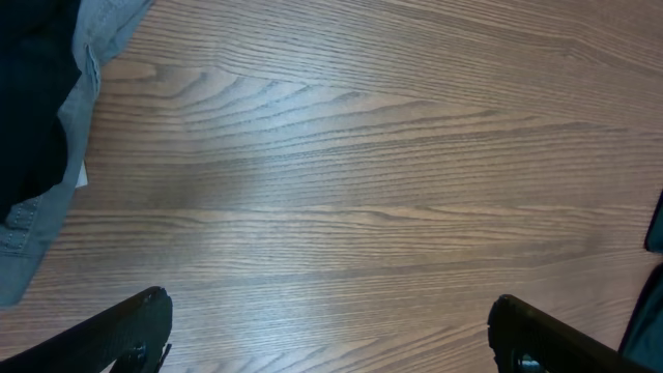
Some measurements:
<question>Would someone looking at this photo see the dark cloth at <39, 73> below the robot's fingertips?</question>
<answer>no</answer>
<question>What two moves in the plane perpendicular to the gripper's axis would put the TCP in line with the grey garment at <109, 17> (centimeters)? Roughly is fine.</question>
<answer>14 centimeters left, then 8 centimeters up</answer>
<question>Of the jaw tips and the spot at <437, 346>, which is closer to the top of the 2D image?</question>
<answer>the jaw tips</answer>
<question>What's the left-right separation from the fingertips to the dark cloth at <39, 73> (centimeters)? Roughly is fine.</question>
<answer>15 centimeters left</answer>
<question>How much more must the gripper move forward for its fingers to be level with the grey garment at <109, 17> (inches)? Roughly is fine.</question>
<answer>7 inches</answer>
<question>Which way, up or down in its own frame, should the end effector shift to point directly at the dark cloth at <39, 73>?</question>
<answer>up</answer>
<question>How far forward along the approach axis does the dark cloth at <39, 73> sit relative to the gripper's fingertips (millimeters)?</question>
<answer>112 millimeters</answer>
